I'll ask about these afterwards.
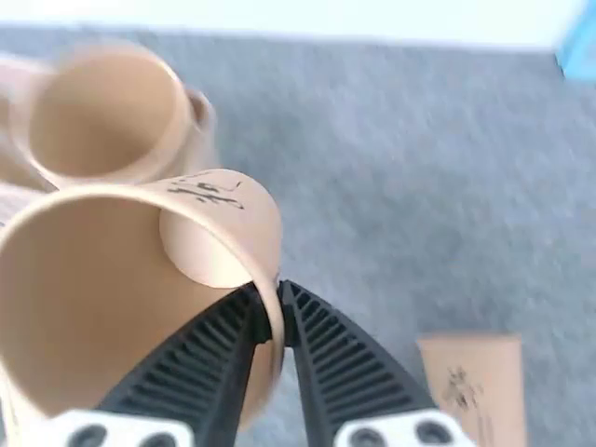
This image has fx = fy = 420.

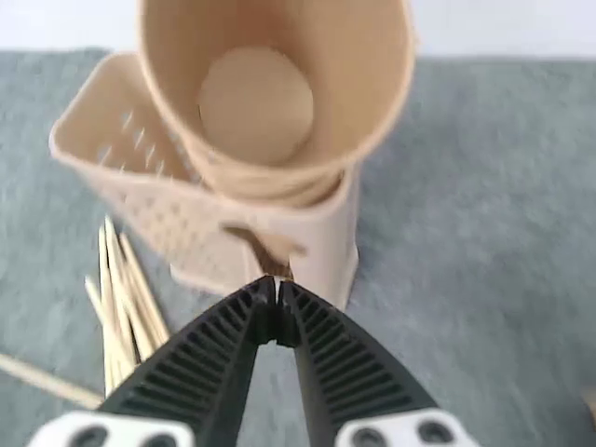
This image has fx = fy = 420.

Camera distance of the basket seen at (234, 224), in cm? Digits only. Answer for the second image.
21.2
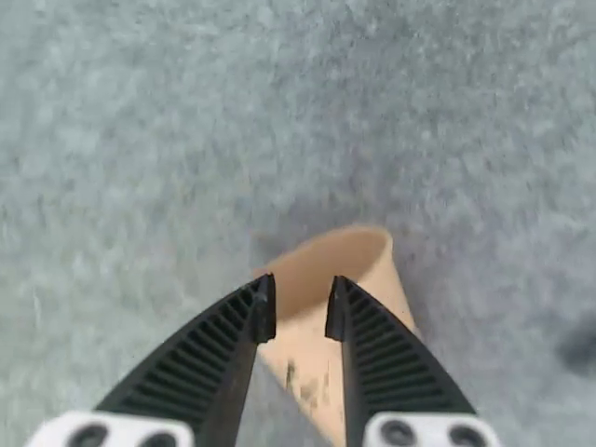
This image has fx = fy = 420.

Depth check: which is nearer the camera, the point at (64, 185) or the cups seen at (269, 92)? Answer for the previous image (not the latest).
cups seen at (269, 92)
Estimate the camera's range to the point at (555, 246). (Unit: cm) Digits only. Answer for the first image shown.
37.7
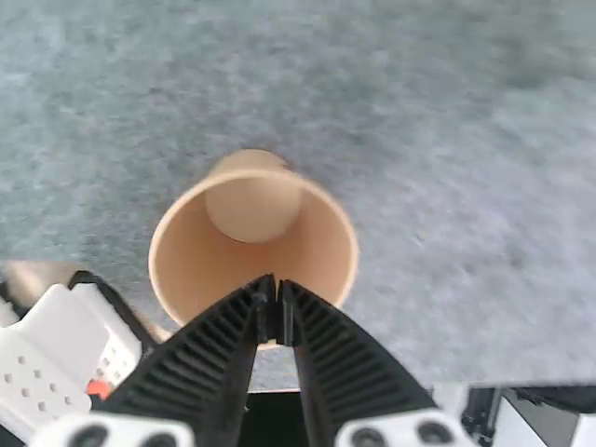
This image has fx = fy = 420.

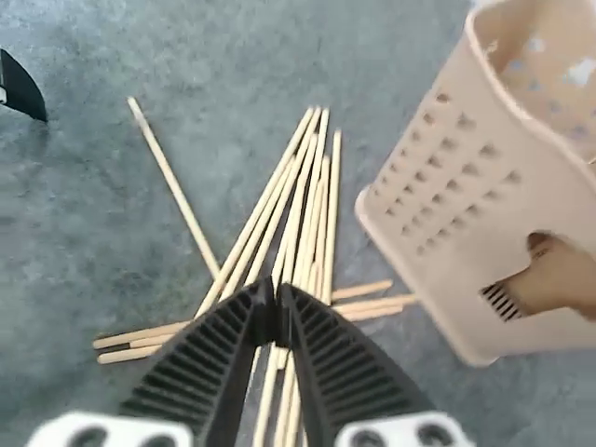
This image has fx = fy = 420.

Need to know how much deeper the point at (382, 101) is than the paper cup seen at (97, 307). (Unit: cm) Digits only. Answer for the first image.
26.9
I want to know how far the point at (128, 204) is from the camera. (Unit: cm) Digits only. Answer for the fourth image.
22.7
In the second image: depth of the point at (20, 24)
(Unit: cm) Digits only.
46.5
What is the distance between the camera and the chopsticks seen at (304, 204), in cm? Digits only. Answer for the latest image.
30.9
